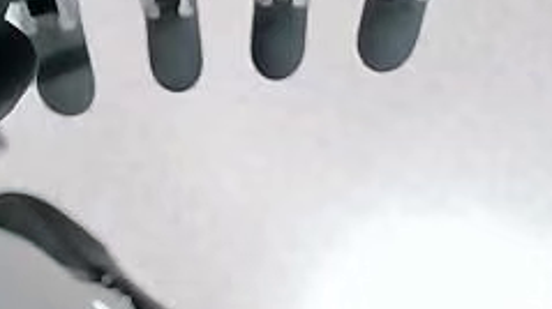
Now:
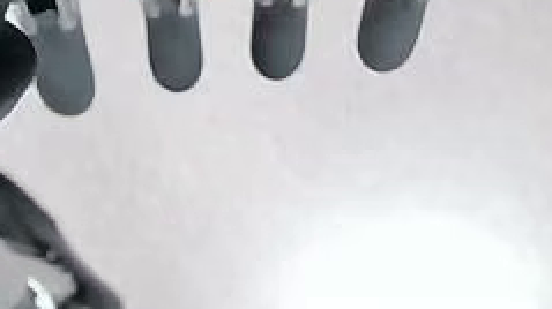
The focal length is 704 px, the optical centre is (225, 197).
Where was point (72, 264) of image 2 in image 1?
[128, 286]
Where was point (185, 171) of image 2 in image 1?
[232, 184]
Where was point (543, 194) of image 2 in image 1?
out of view
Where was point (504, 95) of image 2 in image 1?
[548, 80]
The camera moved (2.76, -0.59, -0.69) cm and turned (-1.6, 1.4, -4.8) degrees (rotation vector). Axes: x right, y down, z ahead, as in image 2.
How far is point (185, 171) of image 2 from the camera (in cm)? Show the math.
In image 1: (232, 184)
Lens distortion: small
Corrected for the turn = (232, 184) rotated by (1.6, -1.4, 4.8) degrees = (217, 164)
Shift in x = 217 − 185 = 32 px
Pixels from centre = 217 − 225 = -8 px
Depth = (focal length × move right − pixels from centre × move ahead) / shift = (704 × 2.76 − (-8) × (-0.69)) / 32 = (1943.04 − 5.52) / 32 = 1937.52 / 32 = 60.5 cm
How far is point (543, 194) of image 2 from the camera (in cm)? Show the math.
In image 1: out of view, so can't triangulate
Depth ≈ 62.3 cm
